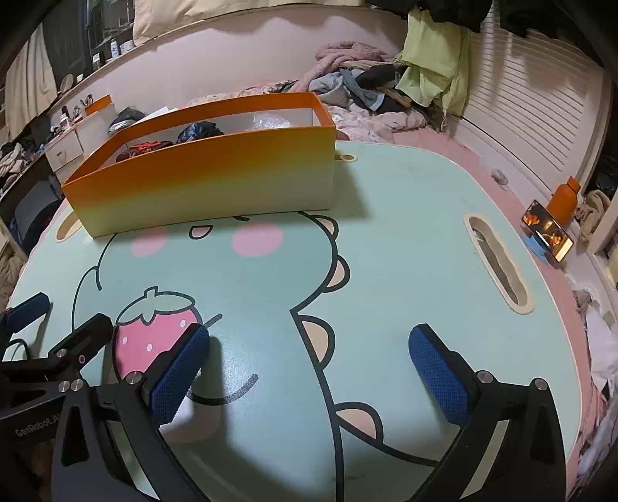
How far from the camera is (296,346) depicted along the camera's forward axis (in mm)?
111

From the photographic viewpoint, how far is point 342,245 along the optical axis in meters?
0.155

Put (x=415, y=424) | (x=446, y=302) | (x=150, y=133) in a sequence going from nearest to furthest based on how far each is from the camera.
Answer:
1. (x=415, y=424)
2. (x=446, y=302)
3. (x=150, y=133)

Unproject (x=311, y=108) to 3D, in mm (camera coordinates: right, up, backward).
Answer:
(3, 160, -216)

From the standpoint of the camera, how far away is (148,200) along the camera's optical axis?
5.67 inches

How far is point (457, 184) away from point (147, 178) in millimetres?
289

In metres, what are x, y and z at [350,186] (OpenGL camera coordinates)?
(0.037, 0.064, -0.200)

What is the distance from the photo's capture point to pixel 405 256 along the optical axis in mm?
148

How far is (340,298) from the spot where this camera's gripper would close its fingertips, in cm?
2.2

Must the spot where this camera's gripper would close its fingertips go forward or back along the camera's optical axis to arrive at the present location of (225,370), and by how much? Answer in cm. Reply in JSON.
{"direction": "back", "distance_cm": 2.7}

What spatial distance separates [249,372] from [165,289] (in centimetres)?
7.7

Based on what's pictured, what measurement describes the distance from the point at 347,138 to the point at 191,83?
120.9 cm

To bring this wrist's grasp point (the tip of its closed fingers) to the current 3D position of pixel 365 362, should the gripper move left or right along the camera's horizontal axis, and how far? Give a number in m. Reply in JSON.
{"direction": "right", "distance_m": 0.027}

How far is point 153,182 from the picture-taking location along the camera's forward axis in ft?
0.438

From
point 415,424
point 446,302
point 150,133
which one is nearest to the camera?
point 415,424

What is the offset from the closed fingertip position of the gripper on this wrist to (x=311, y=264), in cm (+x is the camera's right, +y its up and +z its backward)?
(0.1, 3.3, -1.5)

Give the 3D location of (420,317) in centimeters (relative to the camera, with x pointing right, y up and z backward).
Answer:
(6.3, -3.3, -12.0)

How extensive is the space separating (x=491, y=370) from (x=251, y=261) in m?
0.162

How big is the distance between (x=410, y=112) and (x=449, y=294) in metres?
0.944

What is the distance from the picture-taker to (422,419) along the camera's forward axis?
83 millimetres

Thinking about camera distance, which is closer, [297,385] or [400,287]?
[297,385]

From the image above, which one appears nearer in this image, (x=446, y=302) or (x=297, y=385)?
(x=297, y=385)

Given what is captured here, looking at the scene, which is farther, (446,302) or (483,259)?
(483,259)

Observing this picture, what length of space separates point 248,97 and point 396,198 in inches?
7.13

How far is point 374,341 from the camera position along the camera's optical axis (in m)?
0.112

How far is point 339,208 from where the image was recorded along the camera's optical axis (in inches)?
7.07

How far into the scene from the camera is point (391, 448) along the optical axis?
76 millimetres
